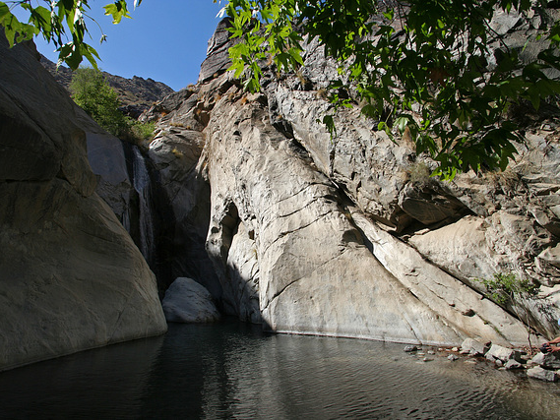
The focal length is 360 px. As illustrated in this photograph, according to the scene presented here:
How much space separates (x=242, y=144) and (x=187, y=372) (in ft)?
48.6

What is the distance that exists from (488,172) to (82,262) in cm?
1311

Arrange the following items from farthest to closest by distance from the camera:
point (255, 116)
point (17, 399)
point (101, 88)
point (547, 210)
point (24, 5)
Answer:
1. point (101, 88)
2. point (255, 116)
3. point (547, 210)
4. point (17, 399)
5. point (24, 5)

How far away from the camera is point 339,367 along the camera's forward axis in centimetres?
800

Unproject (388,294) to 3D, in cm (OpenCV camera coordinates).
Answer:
(362, 283, 1208)

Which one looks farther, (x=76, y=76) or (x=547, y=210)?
(x=76, y=76)

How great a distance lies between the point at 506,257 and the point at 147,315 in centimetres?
1162

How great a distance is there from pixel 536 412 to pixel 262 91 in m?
20.7

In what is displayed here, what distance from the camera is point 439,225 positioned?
1273 cm

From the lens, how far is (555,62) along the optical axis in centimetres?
235

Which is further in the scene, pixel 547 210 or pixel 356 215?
pixel 356 215

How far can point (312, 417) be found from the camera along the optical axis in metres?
5.16

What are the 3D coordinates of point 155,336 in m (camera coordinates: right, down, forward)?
(-4.41, 4.48, 12.78)

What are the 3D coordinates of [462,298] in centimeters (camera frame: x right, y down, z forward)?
(550, 267, 1090)

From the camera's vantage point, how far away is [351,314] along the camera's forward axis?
12.3 m

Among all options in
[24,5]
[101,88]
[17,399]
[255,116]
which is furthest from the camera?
[101,88]

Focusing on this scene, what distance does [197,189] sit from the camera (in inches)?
1023

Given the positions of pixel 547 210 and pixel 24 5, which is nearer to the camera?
pixel 24 5

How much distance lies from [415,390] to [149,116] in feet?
115

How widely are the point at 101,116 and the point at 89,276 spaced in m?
23.3

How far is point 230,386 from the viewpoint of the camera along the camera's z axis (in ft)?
22.4

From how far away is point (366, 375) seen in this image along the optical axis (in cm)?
728

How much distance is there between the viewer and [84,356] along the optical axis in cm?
934
